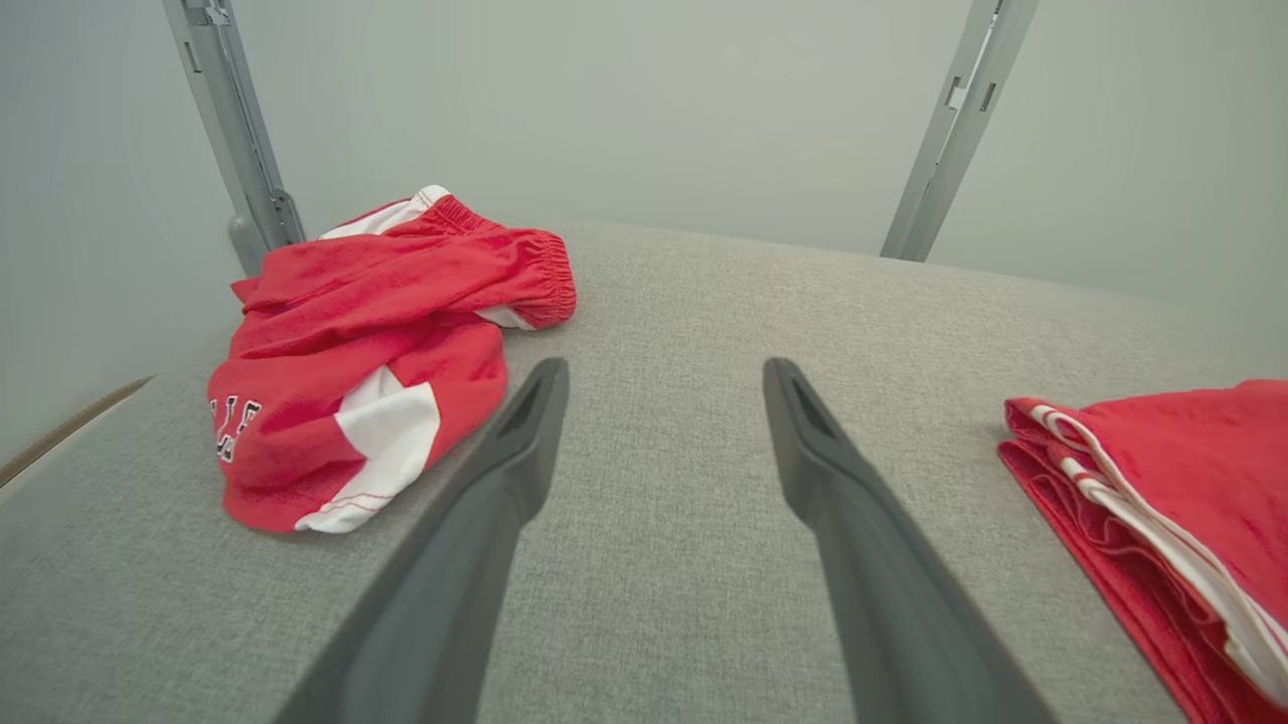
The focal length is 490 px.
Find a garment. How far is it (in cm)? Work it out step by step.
Position in the image: (359, 378)
Edges: (221, 468), (506, 228)
Apparent span = √((506 - 221)² + (468 - 228)²) = 373 px
Real span ≈ 17.7 cm
Depth = focal length · real span / apparent span = 490 · 17.7 / 373 = 23.3 cm
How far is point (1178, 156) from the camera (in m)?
0.622
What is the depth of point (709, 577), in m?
0.187
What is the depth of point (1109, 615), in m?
0.183
